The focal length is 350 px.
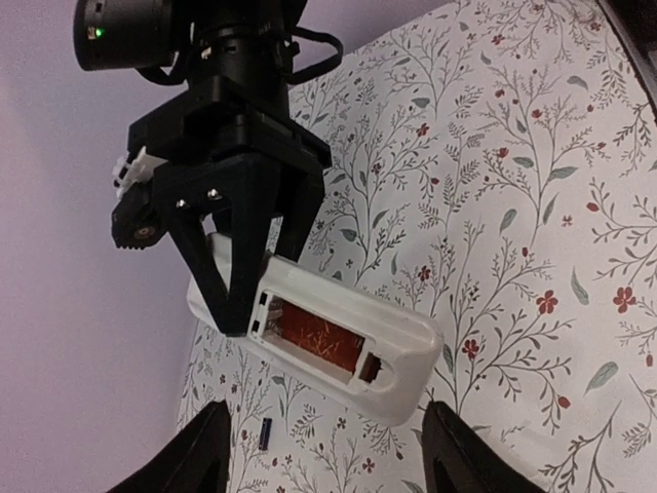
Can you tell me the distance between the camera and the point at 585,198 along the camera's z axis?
233 millimetres

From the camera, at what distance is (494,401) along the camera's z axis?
0.232m

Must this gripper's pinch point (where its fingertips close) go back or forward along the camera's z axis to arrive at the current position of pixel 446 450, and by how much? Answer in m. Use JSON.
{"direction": "back", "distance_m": 0.019}

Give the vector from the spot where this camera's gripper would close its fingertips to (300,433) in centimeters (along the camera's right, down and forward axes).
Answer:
(-2.9, 16.5, 26.2)

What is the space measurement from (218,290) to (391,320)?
0.262 feet

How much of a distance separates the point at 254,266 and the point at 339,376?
0.189 feet

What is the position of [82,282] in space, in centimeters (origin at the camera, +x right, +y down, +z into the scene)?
(-42.8, 7.3, 51.4)

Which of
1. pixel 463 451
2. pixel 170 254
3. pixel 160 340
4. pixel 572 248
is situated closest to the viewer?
pixel 463 451

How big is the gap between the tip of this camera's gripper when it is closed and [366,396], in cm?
3.7

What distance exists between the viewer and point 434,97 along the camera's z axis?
0.402 meters

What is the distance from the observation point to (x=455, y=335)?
28.0cm

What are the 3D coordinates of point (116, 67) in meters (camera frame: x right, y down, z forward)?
(-0.127, -0.106, 0.169)

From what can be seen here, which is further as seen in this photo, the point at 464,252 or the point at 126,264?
the point at 126,264

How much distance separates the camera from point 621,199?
0.684 ft

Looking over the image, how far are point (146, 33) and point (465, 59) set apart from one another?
1.259 feet

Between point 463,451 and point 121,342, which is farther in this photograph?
point 121,342

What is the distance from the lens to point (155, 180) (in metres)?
0.158

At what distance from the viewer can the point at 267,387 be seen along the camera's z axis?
1.383ft

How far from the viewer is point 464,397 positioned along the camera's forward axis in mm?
251

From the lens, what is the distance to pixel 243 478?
38.7 cm

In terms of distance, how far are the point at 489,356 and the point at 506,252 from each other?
8.9cm

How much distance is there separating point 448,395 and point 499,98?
30.6 cm

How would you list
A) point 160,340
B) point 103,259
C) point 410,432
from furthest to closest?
point 160,340 → point 103,259 → point 410,432

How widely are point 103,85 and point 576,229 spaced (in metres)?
0.795

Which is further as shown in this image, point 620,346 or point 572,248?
point 572,248

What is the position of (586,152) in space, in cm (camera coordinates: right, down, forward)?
(22.8, -7.7, 24.1)

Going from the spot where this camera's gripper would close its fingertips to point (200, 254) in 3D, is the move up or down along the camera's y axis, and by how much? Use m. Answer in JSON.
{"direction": "up", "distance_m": 0.047}
